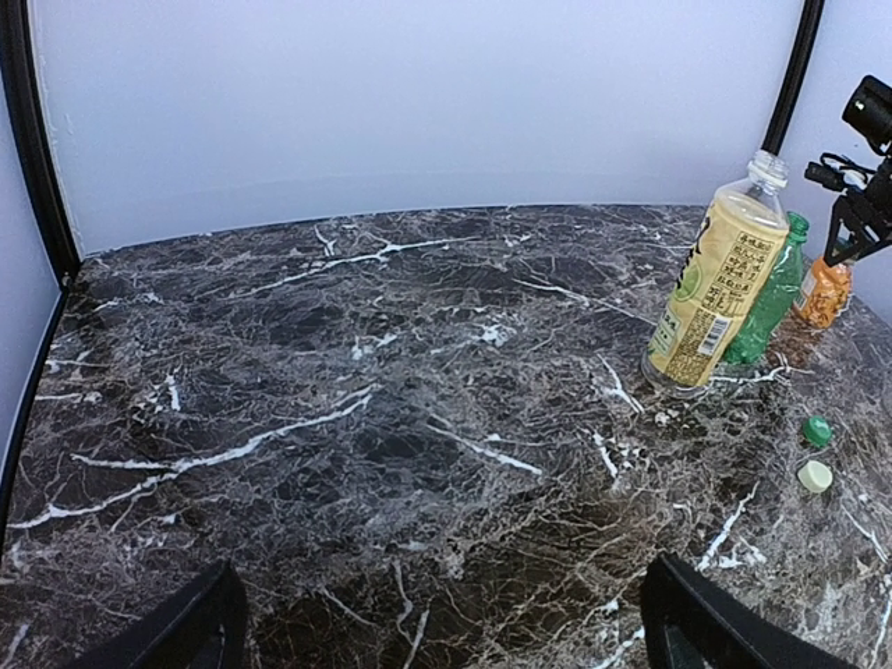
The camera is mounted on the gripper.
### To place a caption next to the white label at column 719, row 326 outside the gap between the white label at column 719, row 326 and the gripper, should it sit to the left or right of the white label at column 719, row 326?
right

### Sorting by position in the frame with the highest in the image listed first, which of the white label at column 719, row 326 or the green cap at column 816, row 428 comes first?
the white label

